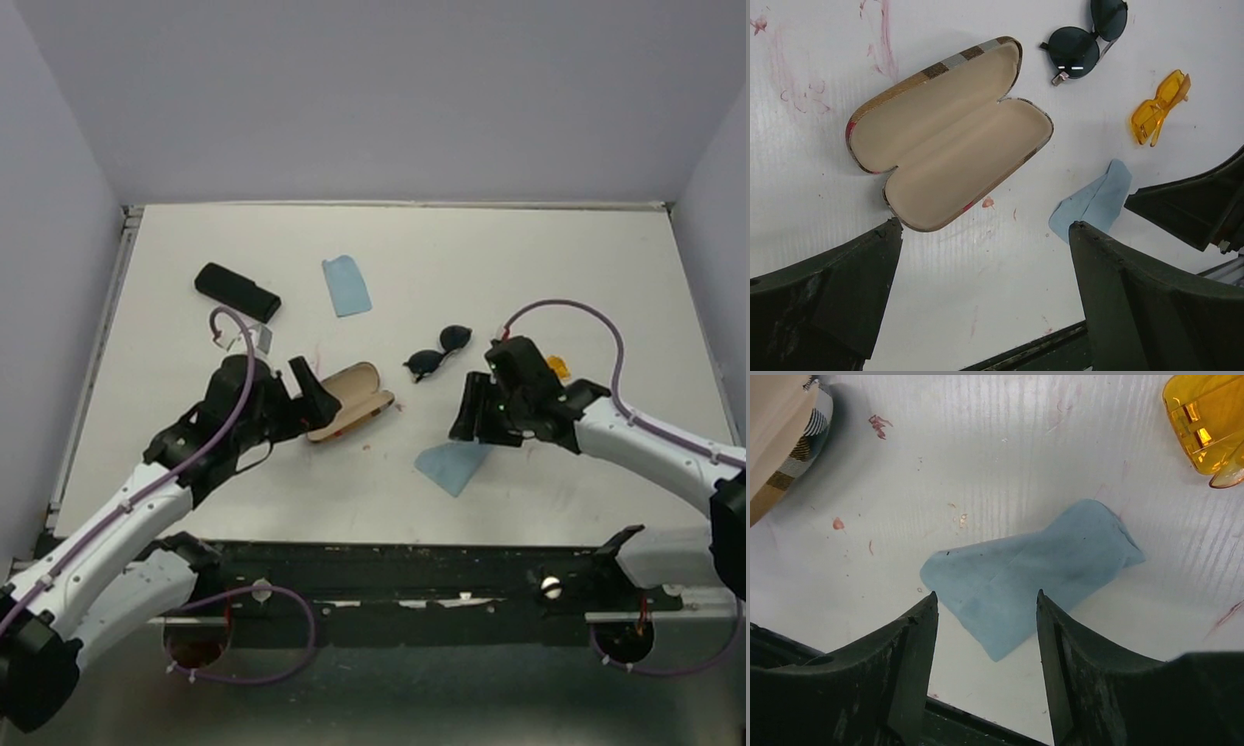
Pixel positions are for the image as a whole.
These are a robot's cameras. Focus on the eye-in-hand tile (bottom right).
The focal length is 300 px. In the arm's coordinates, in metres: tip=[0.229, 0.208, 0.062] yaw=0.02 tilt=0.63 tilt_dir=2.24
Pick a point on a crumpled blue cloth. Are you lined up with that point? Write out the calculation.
Crumpled blue cloth: pixel (1028, 569)
Spot straight below the gripper: (1020, 566)
Gap right in the image ≈ 0.005 m
Gap up in the image ≈ -0.001 m
Image right, in the arm's axes = (cos(yaw), sin(yaw)) = (cos(0.02), sin(0.02)) = (1.000, 0.020)
Image up, in the arm's axes = (-sin(yaw), cos(yaw)) = (-0.020, 1.000)
Move = gap right · image right + gap up · image up = 0.005 · (1.000, 0.020) + (-0.001) · (-0.020, 1.000) = (0.005, -0.001) m
Target = tip + move = (0.229, 0.208) + (0.005, -0.001) = (0.234, 0.207) m
Length of the move = √(0.005² + (-0.001)²) = 0.005 m
Lined up (within 0.02 m)? 0.005 < 0.02, so yes
